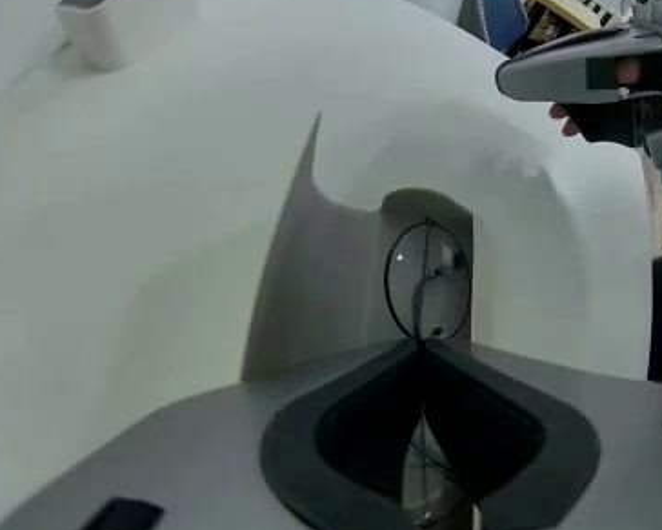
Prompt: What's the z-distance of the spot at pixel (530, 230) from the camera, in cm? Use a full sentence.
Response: Relative to the camera, the spot at pixel (530, 230) sits at a depth of 14.6 cm.

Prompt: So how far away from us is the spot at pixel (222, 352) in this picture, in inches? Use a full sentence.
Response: In camera coordinates, the spot at pixel (222, 352) has a depth of 5.2 in.

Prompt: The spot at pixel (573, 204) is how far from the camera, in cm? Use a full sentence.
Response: The camera is separated from the spot at pixel (573, 204) by 15.2 cm.

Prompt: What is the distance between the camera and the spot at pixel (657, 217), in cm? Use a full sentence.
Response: Seen from the camera, the spot at pixel (657, 217) lies at a depth of 104.4 cm.

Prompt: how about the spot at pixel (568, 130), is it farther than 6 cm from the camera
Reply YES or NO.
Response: YES.

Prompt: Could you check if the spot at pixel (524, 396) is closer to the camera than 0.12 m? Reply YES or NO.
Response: YES.

